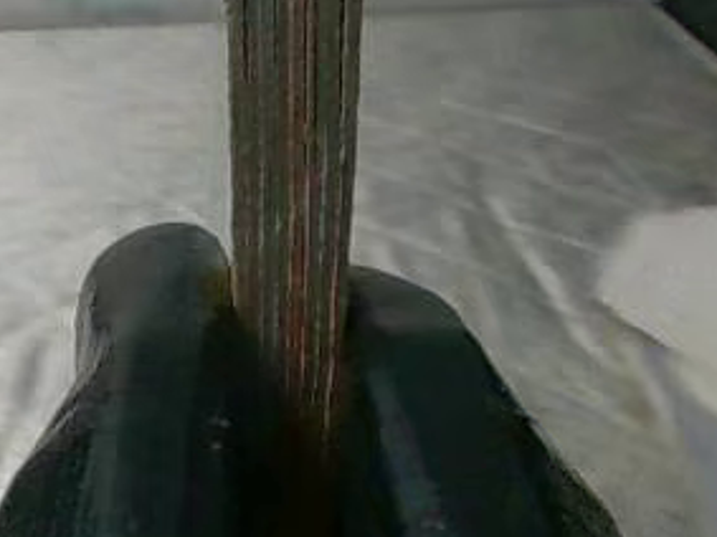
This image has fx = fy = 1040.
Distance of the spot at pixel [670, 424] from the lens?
Around 660mm.
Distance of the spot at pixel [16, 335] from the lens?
Around 783mm.
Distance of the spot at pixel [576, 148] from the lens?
Around 1070mm.
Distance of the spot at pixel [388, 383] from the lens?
Around 75mm.
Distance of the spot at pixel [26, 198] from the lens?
Around 972mm.
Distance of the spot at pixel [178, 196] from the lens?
Around 976mm.
